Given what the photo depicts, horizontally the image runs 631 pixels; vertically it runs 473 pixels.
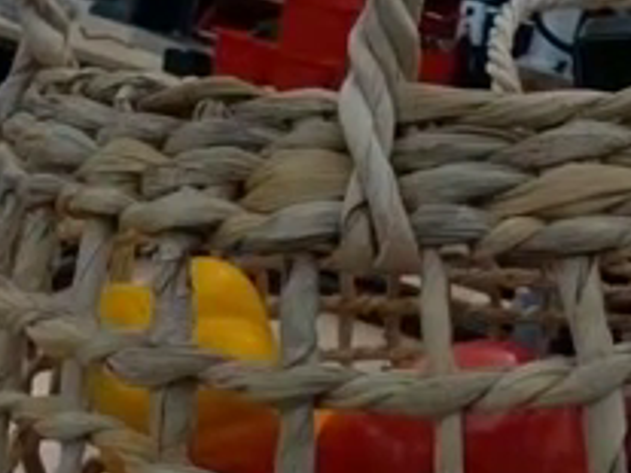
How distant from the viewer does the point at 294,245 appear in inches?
6.58

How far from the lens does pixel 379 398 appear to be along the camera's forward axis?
0.517 feet

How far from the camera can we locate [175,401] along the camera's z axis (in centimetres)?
16.9

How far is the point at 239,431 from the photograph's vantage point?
0.574ft

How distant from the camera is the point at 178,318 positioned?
17.4 cm

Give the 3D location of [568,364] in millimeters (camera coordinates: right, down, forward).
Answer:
(41, 20, 154)

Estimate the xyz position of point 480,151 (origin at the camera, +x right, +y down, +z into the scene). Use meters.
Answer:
(0.028, -0.014, 0.168)

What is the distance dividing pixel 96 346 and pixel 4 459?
0.102 ft

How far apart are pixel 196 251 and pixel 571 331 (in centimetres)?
6.7

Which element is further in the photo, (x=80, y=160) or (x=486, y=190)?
(x=80, y=160)

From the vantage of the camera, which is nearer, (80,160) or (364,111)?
(364,111)

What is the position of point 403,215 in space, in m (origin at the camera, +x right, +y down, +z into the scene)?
(0.015, -0.003, 0.162)

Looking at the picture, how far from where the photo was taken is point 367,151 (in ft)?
0.54

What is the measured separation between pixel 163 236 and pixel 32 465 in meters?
0.05

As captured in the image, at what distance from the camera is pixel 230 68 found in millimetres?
2599

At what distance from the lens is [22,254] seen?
7.61 inches

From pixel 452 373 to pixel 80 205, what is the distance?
0.08 m

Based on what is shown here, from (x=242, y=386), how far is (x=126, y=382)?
2.1cm

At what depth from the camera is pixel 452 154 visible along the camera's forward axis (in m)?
0.17

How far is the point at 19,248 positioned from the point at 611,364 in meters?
0.11

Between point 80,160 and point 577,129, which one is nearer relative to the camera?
point 577,129
